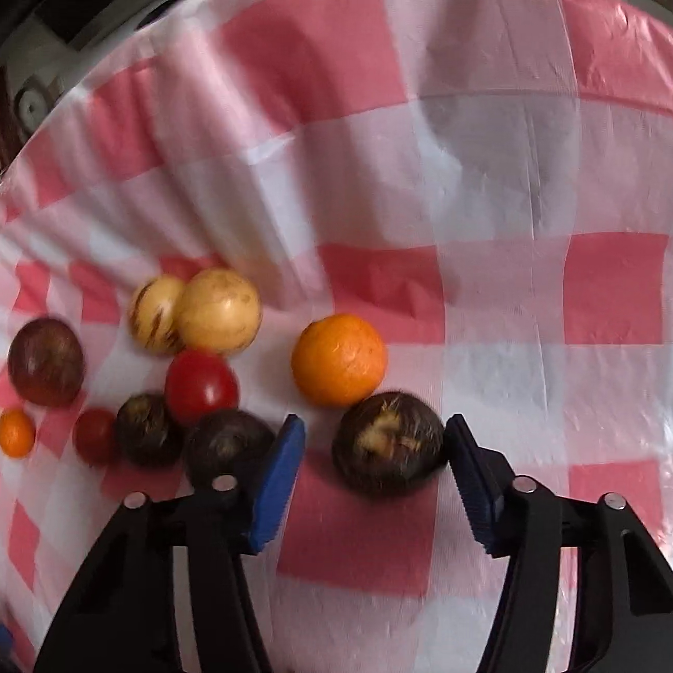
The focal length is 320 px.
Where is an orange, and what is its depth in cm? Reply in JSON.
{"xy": [340, 356], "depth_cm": 11.5}
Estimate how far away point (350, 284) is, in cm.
14.9
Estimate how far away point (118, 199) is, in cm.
11.5
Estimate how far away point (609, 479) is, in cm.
10.2
